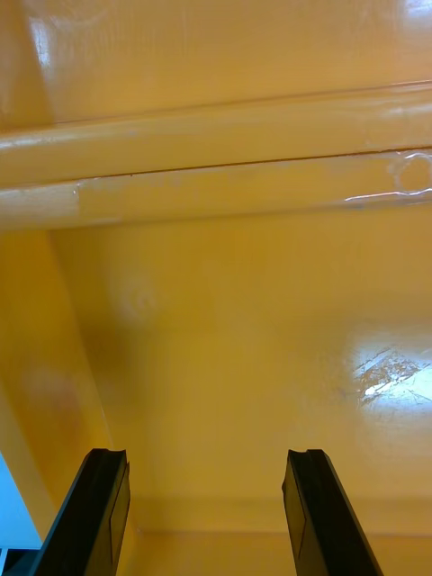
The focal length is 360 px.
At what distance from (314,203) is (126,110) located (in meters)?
0.103

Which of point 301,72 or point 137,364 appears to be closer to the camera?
point 301,72

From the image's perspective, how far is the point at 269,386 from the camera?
21.9 cm

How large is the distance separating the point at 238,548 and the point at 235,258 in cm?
23.8

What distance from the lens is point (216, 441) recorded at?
24.2 cm

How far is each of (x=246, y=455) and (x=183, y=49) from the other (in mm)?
241

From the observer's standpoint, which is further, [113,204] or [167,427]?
[167,427]

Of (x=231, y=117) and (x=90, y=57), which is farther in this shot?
(x=90, y=57)

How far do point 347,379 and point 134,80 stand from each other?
0.643ft

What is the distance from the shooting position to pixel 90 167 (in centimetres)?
10.9

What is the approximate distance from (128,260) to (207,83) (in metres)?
0.094

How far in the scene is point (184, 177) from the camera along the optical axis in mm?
108

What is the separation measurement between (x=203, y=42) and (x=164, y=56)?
0.018 m

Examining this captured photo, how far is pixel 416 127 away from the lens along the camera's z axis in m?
0.099

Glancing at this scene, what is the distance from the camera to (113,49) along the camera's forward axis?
5.94 inches

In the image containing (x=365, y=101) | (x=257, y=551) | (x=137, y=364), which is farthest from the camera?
(x=257, y=551)

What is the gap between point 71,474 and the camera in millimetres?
197

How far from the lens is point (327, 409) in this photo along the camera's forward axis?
0.224 metres

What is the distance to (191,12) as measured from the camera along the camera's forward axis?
5.65 inches

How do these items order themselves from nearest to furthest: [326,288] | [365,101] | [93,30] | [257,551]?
[365,101] < [93,30] < [326,288] < [257,551]

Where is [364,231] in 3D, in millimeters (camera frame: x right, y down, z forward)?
(77, -28, 176)

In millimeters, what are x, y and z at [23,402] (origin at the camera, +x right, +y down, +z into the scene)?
(-84, 53, 161)

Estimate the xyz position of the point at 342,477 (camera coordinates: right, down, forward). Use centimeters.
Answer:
(9.5, 13.4, 24.9)
